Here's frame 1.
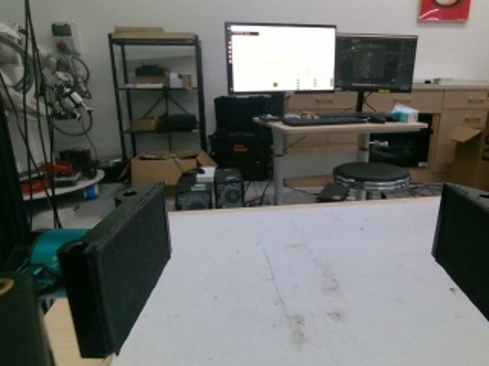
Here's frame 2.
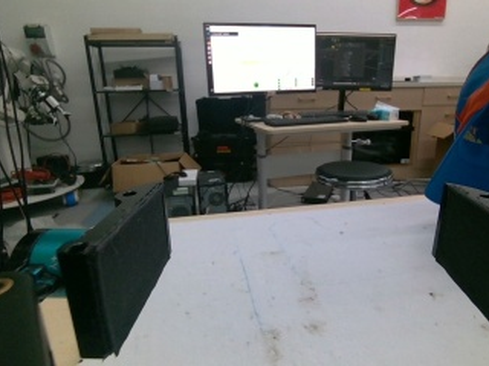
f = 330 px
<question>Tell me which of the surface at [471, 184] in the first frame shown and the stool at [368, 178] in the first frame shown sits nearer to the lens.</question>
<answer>the stool at [368, 178] in the first frame shown</answer>
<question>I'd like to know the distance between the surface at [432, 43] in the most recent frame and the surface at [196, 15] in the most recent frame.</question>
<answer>roughly 2.26 meters</answer>
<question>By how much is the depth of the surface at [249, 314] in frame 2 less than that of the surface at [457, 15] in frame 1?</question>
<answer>2.66 meters</answer>
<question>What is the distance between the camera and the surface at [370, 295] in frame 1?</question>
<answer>roughly 0.30 meters</answer>
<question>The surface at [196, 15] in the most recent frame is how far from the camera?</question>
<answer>roughly 2.95 meters</answer>
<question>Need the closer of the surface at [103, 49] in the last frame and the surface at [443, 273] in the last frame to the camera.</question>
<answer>the surface at [443, 273] in the last frame</answer>
